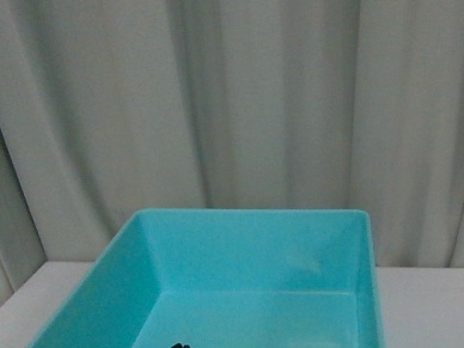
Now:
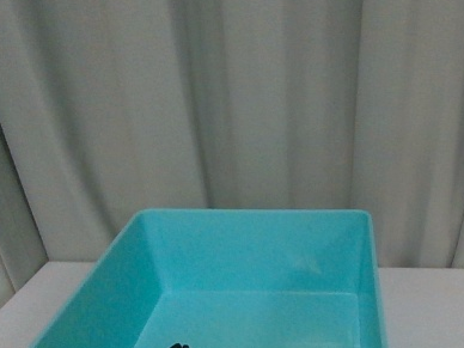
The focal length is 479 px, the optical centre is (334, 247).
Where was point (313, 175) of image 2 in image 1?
[312, 174]
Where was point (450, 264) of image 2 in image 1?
[448, 264]
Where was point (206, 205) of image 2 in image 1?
[204, 205]
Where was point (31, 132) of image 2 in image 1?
[30, 132]
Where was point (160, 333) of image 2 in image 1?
[159, 332]
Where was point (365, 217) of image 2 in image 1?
[363, 216]
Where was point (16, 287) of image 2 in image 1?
[14, 287]
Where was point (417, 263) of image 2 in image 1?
[416, 263]
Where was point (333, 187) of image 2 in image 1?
[331, 186]
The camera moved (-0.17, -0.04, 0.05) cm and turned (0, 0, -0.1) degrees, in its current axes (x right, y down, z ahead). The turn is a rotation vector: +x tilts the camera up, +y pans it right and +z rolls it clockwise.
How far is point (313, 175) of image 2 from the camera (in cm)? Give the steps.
In image 1: (312, 174)
Lens distortion: small
Without the rotation = (312, 174) rotated by (0, 0, 0.1) degrees = (312, 174)
Shift in x = 312 - 313 = -1 px, too small to triangulate
Depth by eye: about 52.0 cm
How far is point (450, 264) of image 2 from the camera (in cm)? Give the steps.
In image 1: (448, 264)
Lens distortion: small
Without the rotation = (448, 264) rotated by (0, 0, 0.1) degrees = (448, 264)
Shift in x = 448 - 450 = -2 px, too small to triangulate
Depth by eye: about 58.8 cm
